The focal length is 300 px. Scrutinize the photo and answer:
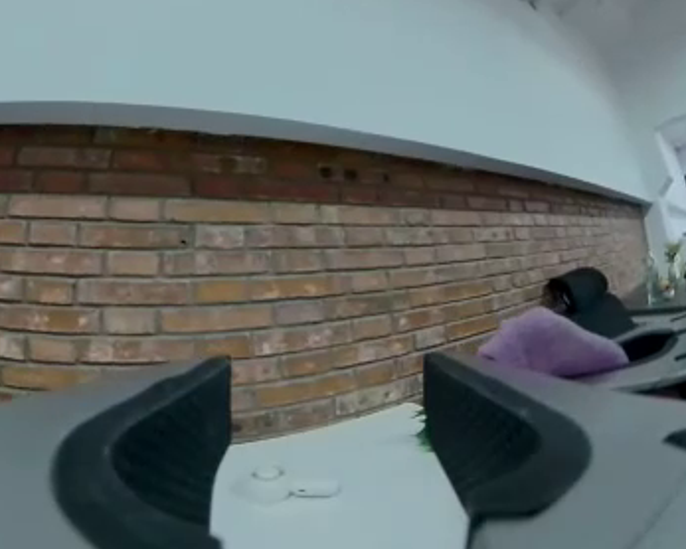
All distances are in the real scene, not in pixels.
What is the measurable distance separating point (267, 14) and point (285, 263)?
0.609 m

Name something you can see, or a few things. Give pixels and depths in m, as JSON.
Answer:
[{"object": "cloth", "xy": [550, 346], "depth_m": 0.162}]

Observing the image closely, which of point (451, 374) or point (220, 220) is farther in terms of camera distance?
point (220, 220)

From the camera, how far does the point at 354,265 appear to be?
29.20 inches

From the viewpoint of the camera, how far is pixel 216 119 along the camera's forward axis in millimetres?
508

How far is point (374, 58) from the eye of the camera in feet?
2.130

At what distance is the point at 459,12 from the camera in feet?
2.828

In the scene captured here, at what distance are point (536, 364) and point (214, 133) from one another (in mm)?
671

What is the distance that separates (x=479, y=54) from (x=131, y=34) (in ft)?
3.738

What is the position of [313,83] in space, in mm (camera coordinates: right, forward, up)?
(-65, 567, 422)

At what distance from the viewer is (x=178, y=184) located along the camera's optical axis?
57.0 cm

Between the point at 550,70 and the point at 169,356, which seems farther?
the point at 550,70

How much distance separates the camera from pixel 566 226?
4.051 ft

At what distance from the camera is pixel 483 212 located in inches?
38.04

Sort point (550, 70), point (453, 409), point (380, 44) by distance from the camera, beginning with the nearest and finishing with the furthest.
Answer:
point (453, 409) < point (380, 44) < point (550, 70)

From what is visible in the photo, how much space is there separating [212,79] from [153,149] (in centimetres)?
21.1

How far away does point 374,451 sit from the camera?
557mm

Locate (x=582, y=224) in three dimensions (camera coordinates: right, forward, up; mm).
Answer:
(1274, 1325, 215)
